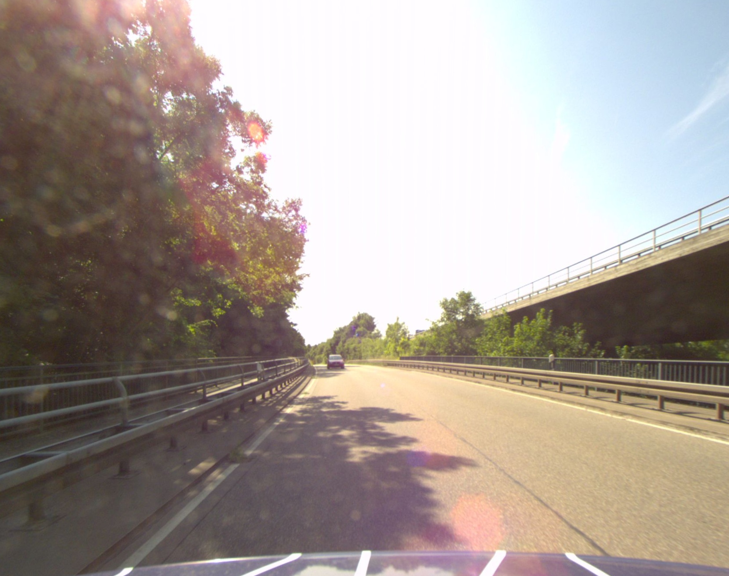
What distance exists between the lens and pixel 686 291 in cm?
2160

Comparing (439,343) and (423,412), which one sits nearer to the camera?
(423,412)

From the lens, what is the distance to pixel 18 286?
367 inches

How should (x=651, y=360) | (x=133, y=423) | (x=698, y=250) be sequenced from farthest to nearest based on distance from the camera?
(x=651, y=360) > (x=698, y=250) > (x=133, y=423)

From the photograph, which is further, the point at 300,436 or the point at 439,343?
the point at 439,343

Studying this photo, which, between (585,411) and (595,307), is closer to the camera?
(585,411)

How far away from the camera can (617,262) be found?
21.7m

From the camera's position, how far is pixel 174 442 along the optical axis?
16.9 ft

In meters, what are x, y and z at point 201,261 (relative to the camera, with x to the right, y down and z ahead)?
(-5.56, -0.80, 13.95)

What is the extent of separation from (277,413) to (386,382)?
11879mm

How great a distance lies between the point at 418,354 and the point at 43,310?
109 feet

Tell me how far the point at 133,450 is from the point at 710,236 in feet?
66.9

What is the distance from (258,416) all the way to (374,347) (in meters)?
64.9

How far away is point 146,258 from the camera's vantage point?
13.5m

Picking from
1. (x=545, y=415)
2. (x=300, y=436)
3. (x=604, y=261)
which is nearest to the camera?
(x=300, y=436)

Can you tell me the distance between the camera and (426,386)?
1784 centimetres

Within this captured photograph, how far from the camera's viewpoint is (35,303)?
7335mm

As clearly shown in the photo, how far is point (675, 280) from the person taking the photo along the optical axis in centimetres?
2129

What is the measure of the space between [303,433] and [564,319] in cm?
3087

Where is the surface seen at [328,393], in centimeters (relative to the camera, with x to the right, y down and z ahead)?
(-145, 431, 1564)

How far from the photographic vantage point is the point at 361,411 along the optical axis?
1096 cm

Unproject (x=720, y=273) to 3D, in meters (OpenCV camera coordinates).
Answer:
(17.38, -0.57, 19.61)

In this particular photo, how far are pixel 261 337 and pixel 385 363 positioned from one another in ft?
52.5
